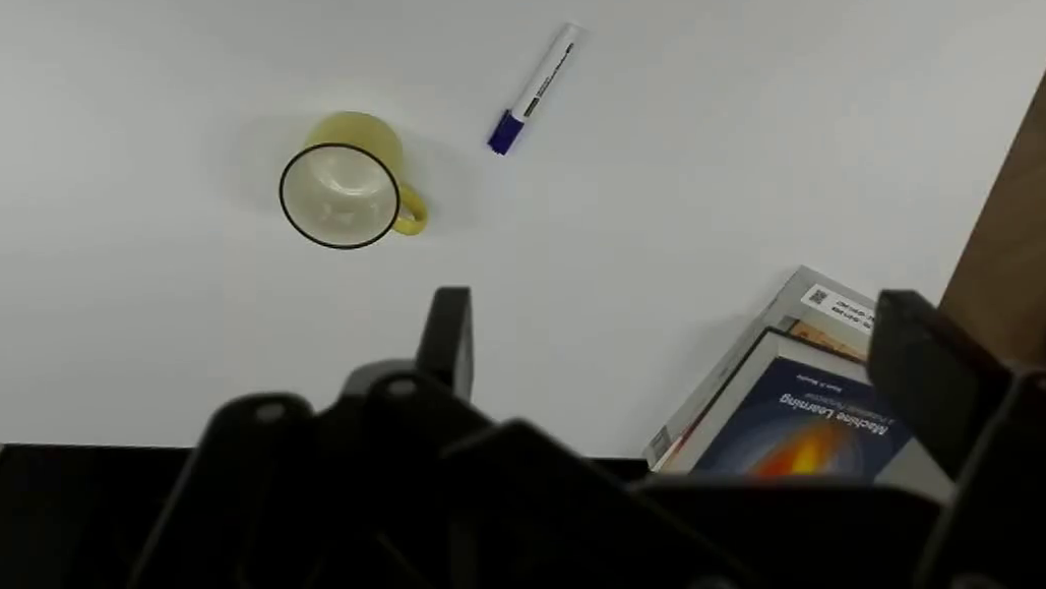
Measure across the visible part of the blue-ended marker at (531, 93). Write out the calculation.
Real size ≈ 13.1 cm
Endpoints: (493, 150), (577, 26)
Size in pixels = √((577 − 493)² + (150 − 26)²) = 150 px
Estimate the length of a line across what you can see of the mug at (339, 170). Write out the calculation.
Real size ≈ 11.1 cm
Endpoints: (320, 121), (368, 244)
Size in pixels = √((368 − 320)² + (244 − 121)²) = 132 px
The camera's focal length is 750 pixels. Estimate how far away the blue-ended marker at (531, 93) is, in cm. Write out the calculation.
Distance from the camera = focal length × real size ÷ size in pixels = 750 × 13.1 ÷ 150 = 65.5 cm
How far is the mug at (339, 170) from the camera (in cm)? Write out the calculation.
Distance from the camera = focal length × real size ÷ size in pixels = 750 × 11.1 ÷ 132 = 63.1 cm
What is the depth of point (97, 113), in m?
0.640
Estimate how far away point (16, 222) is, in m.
0.686
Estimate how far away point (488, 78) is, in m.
0.651
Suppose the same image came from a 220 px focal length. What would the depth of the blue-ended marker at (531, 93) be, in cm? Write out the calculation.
Distance from the camera = focal length × real size ÷ size in pixels = 220 × 13.1 ÷ 150 = 19.2 cm
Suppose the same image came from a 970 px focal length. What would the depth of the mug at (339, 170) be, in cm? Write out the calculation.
Distance from the camera = focal length × real size ÷ size in pixels = 970 × 11.1 ÷ 132 = 81.6 cm
